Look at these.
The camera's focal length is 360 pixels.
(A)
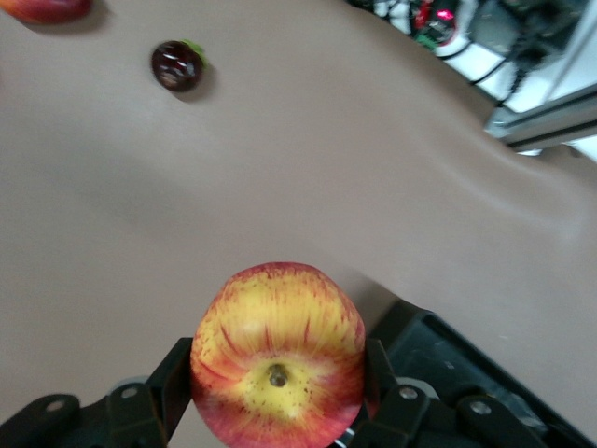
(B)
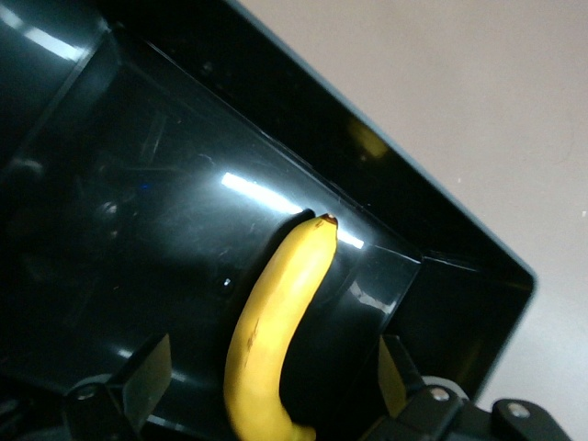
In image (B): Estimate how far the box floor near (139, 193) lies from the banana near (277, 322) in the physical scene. 12.2 cm.
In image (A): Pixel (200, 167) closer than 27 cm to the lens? Nope.
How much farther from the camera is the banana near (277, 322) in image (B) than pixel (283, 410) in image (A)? 10.4 cm.
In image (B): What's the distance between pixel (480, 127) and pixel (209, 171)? 25.2 cm.
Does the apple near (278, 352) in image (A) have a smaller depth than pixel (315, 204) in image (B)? Yep.
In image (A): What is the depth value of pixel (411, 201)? 49.8 cm.
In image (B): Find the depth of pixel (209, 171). 24.3 cm.
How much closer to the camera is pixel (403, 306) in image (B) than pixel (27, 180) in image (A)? 15.9 cm.
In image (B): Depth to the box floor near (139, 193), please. 22.8 cm.
